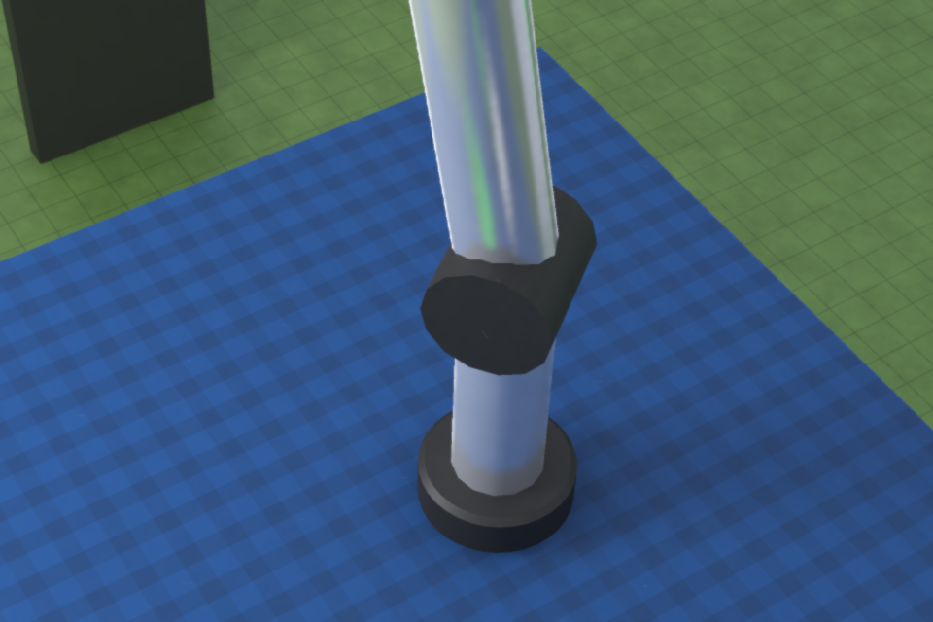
Input: Estimate how far pixel 466,50 lies from pixel 68,444 in the physical scene. Answer in m.
Output: 0.45
Input: Give an estimate of the distance between pixel 155,84 and pixel 655,376. Answer in m.
Output: 1.64
Input: Distance between pixel 287,266 and pixel 433,209 please
Answer in m.
Output: 0.12
Input: Which is farther away in this picture, pixel 433,209 or pixel 155,84?
Output: pixel 155,84
Input: If I'm looking through this camera, how far away is pixel 68,444? Answer in m.
Output: 1.20
Input: Am I right that pixel 466,50 is closer to the camera than pixel 287,266, or not?
Output: yes
